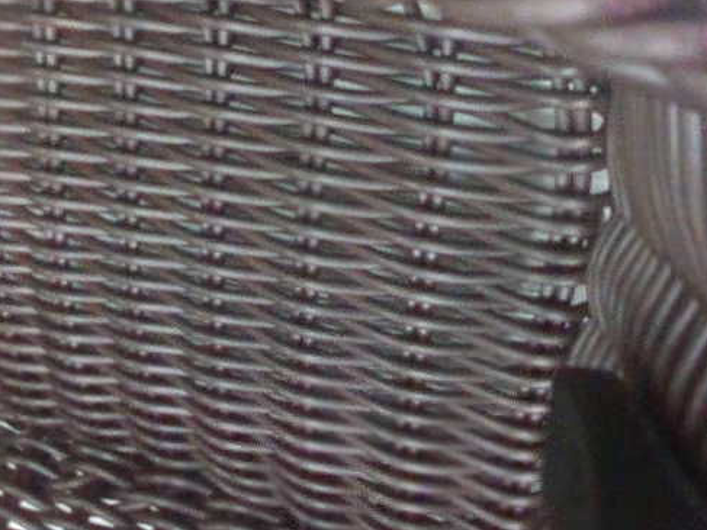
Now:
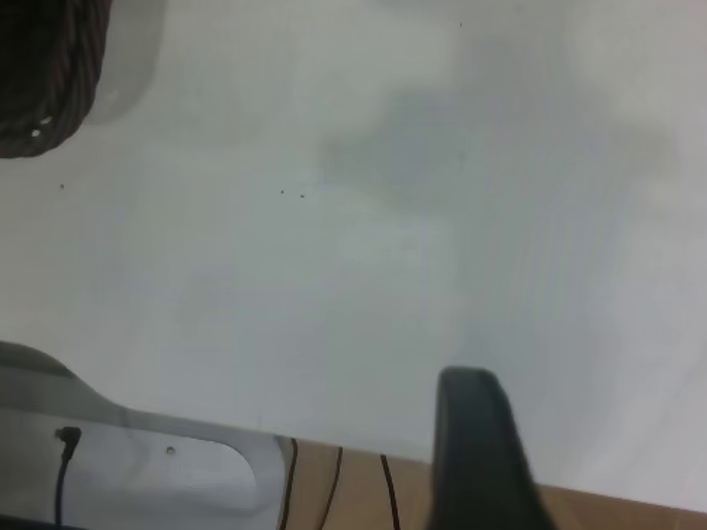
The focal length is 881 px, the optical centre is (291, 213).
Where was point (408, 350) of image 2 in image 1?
out of view
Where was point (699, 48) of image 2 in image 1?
out of view
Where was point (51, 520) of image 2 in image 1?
out of view
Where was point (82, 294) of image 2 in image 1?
out of view
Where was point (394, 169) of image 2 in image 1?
out of view
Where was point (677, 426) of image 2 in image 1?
out of view
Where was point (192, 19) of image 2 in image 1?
out of view
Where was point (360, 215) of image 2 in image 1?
out of view
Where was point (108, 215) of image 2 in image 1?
out of view
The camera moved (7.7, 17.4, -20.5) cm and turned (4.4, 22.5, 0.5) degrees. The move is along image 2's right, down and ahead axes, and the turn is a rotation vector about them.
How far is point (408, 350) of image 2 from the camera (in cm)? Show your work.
Match in image 1: out of view, so can't triangulate
Depth ~ 44.2 cm
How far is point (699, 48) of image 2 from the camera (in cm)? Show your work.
Match in image 1: out of view, so can't triangulate
Depth ~ 40.4 cm
